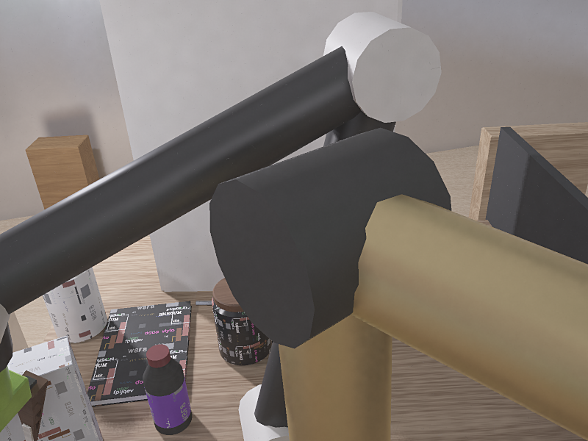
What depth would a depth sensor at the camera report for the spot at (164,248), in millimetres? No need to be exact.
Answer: 974
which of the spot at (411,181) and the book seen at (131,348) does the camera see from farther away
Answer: book seen at (131,348)
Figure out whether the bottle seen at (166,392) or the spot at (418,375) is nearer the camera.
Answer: bottle seen at (166,392)
